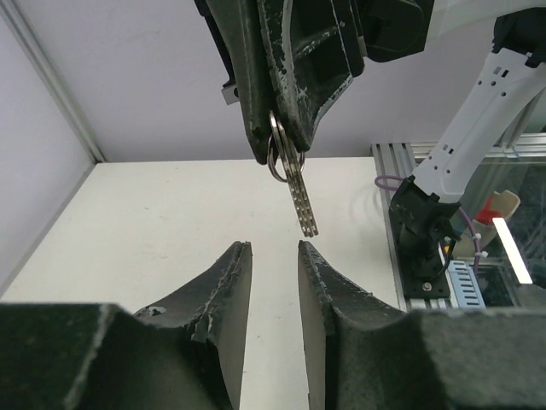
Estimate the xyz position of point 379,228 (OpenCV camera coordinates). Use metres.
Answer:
(0.199, 0.038, 0.627)

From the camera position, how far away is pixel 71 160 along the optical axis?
822mm

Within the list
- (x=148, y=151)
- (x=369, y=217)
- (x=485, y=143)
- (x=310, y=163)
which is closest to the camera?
(x=485, y=143)

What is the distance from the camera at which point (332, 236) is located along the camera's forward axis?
0.626 meters

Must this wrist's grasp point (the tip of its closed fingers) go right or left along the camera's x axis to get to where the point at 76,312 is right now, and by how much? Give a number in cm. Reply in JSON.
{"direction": "left", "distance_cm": 2.0}

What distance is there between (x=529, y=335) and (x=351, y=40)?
0.157m

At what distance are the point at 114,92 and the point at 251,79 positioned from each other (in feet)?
2.567

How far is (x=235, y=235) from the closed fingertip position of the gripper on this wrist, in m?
0.509

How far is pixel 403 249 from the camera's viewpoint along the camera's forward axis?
56.9 centimetres

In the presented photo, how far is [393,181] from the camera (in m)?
0.710

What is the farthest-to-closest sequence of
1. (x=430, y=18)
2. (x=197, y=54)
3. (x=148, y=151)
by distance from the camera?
1. (x=148, y=151)
2. (x=197, y=54)
3. (x=430, y=18)

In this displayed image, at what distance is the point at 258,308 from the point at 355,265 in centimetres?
18.1

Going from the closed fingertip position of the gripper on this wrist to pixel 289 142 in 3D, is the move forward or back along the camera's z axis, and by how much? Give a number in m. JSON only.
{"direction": "back", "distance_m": 0.040}

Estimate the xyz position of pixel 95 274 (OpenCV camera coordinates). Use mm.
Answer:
(-332, 124, 621)

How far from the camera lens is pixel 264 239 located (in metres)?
0.637

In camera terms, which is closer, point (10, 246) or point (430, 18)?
point (430, 18)

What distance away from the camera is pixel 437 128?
76.6 centimetres

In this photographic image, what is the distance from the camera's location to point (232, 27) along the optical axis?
0.398 ft

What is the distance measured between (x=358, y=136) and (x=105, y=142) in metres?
0.651

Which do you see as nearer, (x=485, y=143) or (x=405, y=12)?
(x=405, y=12)

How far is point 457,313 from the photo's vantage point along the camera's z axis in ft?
0.108

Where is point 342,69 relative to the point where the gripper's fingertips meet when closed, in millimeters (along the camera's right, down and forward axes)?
(33, -84, 9)

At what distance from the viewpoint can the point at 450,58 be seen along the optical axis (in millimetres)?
653

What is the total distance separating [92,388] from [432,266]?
593 mm

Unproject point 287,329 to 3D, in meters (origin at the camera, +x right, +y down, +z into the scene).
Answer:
(0.021, 0.185, 0.512)

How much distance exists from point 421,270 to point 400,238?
6.0 cm
